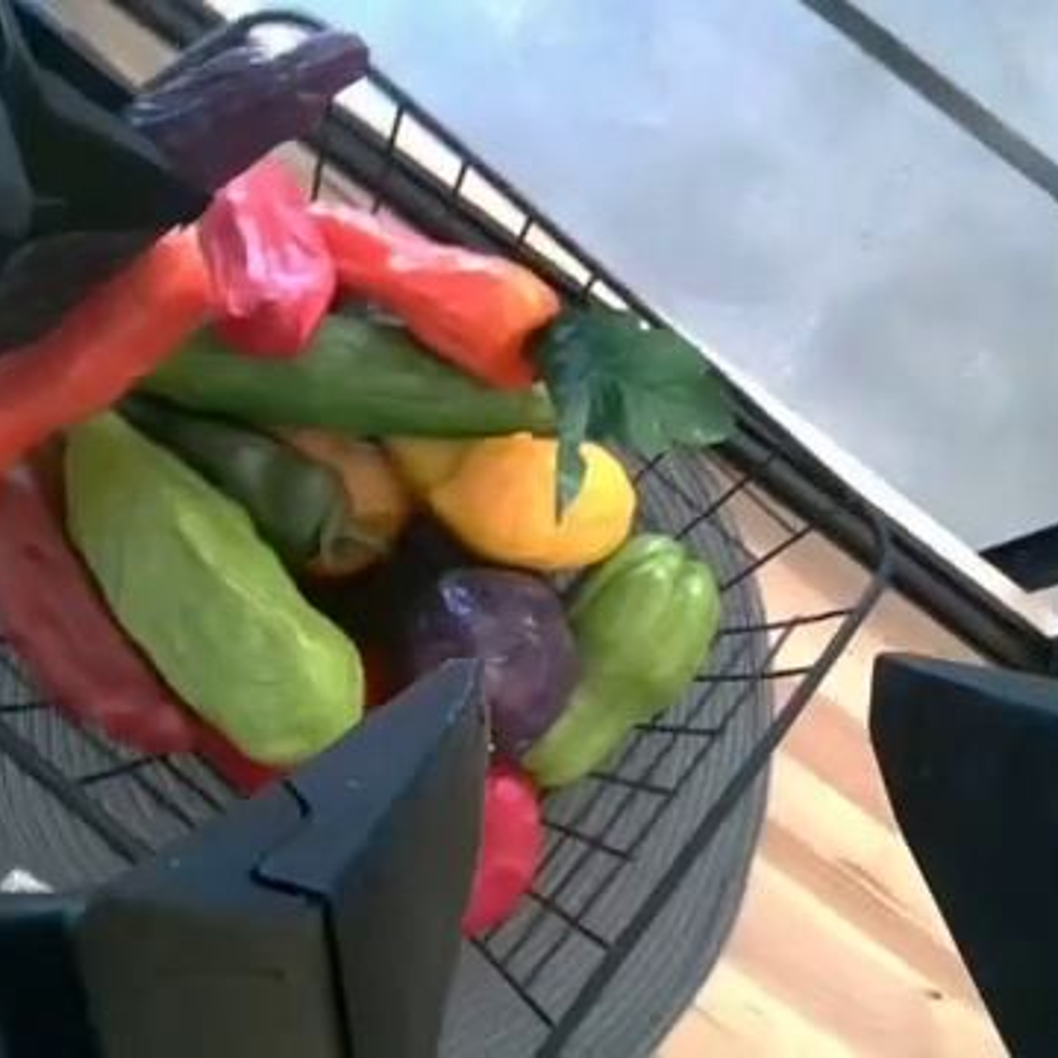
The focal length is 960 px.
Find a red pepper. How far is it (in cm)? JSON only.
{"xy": [263, 245], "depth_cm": 29.5}
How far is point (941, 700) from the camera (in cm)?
8.9
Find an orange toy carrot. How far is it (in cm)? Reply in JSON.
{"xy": [471, 304], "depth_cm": 31.2}
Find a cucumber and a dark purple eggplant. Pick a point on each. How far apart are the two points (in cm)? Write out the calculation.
Cucumber: at (365, 386), depth ≈ 33.1 cm
Dark purple eggplant: at (492, 615), depth ≈ 31.1 cm
Offset in the image plane ≈ 9.0 cm
Depth offset = 33.1 − 31.1 = 2.0 cm
Total distance = √(offset in the image plane² + depth offset²) = √(9.0² + 2.0²) = 9.2 cm
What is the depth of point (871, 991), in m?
0.41
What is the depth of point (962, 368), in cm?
155.2
